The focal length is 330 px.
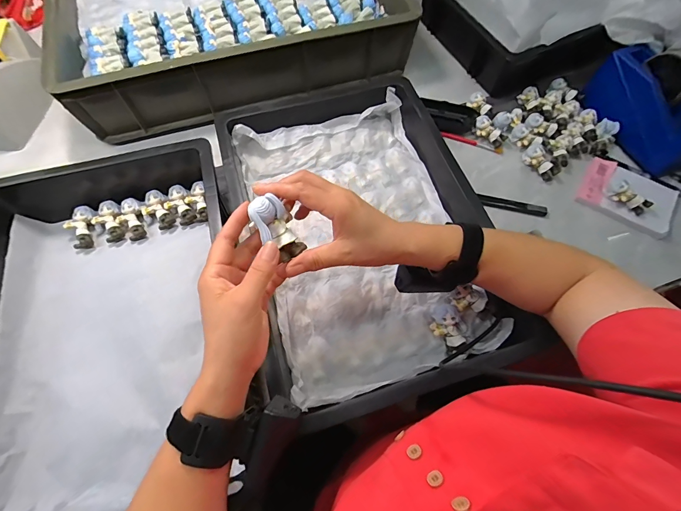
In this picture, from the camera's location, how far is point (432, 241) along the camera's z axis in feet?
1.054

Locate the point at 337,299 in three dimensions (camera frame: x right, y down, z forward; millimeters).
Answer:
(-3, 57, 422)

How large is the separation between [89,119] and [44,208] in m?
0.152

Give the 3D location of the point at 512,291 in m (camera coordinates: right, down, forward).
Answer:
(0.172, 0.036, 0.330)

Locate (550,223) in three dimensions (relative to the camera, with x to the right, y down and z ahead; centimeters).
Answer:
(31.0, -4.7, 48.5)

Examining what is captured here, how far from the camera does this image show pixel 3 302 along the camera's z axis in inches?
15.75

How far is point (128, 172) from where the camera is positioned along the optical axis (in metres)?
0.511

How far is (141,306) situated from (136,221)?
127 mm

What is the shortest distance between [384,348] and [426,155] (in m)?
0.286

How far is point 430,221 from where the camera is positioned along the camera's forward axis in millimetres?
477

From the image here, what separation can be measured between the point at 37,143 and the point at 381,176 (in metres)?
0.568

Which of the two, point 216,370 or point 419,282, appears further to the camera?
point 419,282

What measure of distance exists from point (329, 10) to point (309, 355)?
0.583 metres

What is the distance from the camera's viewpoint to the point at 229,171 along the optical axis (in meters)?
0.440

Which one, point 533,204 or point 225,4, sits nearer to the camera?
point 533,204

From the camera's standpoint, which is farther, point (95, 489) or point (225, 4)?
point (225, 4)

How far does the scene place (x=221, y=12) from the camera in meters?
0.583

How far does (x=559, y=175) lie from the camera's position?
19.71 inches

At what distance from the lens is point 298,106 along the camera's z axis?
49.9 cm

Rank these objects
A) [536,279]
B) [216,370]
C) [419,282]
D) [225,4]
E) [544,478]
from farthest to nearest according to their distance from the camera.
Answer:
[225,4] > [419,282] > [536,279] > [216,370] > [544,478]

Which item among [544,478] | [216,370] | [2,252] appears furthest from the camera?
[2,252]

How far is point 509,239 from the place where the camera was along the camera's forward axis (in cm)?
32.3

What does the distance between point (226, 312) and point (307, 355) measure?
0.571 ft
